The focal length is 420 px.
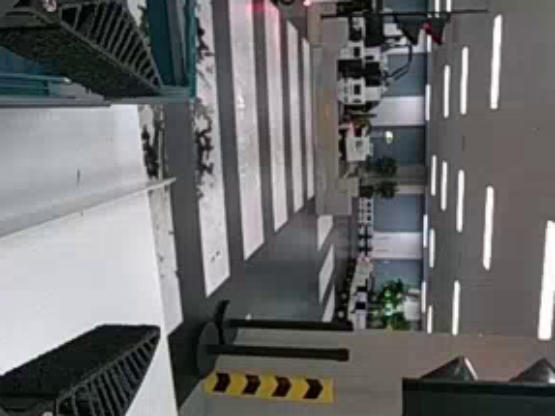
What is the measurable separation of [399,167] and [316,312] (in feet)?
26.01

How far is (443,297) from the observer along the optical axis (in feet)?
31.95

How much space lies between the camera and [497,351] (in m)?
2.68

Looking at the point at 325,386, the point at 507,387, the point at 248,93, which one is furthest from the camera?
the point at 248,93

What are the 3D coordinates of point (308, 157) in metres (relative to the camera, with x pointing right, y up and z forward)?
(0.461, 0.728, 6.072)

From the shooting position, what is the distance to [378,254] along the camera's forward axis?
13.77 meters

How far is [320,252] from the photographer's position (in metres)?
7.21

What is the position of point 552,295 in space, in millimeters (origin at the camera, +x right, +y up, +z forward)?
(2585, -821, 3703)

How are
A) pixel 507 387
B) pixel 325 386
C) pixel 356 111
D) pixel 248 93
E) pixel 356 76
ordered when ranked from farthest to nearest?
pixel 356 111 > pixel 356 76 > pixel 248 93 > pixel 325 386 > pixel 507 387

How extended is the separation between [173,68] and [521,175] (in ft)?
16.76

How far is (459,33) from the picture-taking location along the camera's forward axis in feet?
27.11

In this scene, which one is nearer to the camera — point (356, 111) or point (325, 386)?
point (325, 386)

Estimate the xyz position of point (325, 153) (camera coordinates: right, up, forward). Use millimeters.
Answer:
(832, 917, 7071)

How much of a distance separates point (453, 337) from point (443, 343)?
0.12 metres

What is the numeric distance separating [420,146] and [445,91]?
10.914 feet

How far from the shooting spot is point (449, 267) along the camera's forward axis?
9.09 m

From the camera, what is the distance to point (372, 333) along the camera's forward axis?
10.073ft

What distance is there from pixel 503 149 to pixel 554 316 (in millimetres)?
2466

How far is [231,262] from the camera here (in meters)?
3.07

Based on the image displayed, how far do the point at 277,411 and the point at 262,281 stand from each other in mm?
1404

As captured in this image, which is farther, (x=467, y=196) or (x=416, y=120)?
(x=416, y=120)

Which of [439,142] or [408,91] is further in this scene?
[408,91]

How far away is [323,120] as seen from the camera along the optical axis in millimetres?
7036
